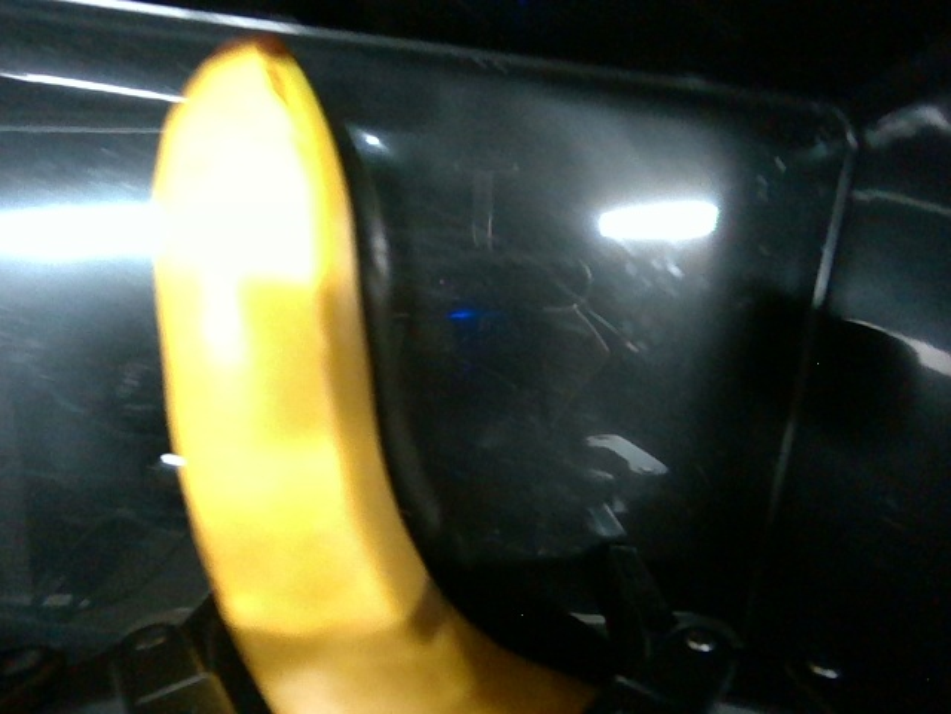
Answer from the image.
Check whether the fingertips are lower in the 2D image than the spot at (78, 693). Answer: no
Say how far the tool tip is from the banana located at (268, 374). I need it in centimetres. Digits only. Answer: 9
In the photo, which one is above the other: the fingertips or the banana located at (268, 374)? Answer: the banana located at (268, 374)
